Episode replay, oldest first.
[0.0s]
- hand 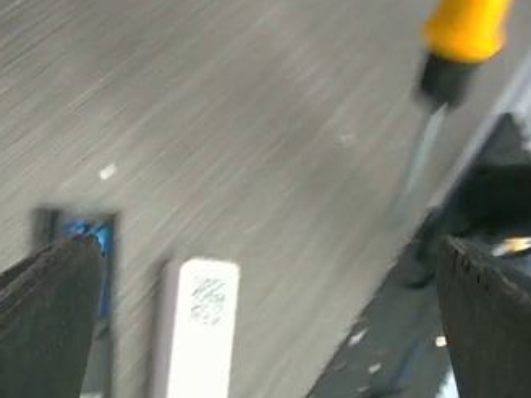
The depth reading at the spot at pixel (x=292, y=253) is 407 mm.
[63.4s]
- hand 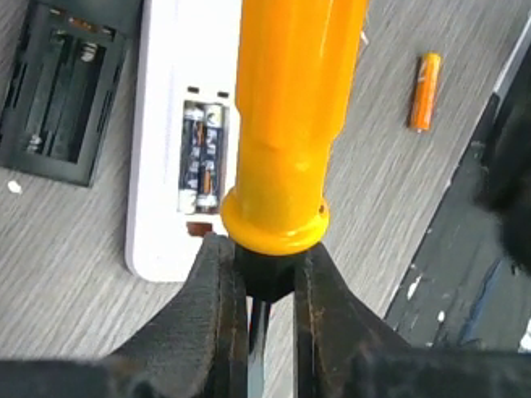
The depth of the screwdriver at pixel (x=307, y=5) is 82 mm.
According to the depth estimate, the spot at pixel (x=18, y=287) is 240 mm from the camera.
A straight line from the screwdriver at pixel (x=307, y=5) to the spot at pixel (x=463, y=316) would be 322 mm long.
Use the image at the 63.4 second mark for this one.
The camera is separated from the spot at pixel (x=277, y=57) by 87 mm.
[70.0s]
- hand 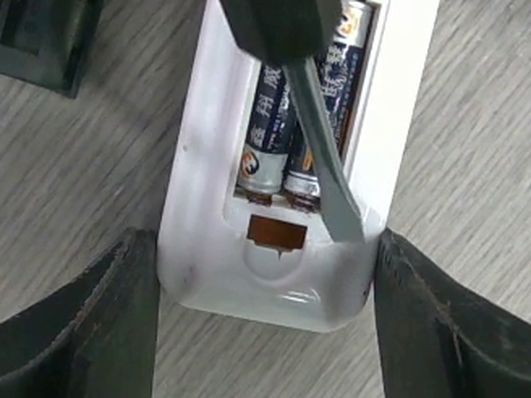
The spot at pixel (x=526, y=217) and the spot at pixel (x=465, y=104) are 36 mm apart.
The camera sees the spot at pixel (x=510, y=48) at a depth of 158 mm.
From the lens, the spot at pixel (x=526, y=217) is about 169 mm away.
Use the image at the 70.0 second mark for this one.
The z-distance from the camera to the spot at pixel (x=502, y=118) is 162 mm.
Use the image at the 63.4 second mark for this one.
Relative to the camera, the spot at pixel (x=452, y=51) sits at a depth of 362 mm.
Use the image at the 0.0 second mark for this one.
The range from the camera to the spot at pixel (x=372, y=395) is 446 mm.
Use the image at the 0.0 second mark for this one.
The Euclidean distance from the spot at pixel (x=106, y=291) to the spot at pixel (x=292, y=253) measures 130 mm.
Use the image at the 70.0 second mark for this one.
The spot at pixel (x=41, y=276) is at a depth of 157 mm.
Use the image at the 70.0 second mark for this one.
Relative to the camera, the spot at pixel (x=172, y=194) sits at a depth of 137 mm.
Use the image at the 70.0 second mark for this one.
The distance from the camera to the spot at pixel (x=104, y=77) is 148 mm.
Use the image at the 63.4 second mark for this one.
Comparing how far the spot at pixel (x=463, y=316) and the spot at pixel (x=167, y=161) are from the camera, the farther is the spot at pixel (x=463, y=316).
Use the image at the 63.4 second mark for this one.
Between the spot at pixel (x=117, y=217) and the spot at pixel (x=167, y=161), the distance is 32 mm.
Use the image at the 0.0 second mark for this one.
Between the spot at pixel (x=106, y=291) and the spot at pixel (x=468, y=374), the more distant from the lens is the spot at pixel (x=106, y=291).
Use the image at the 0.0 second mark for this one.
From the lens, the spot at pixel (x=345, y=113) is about 451 mm away.
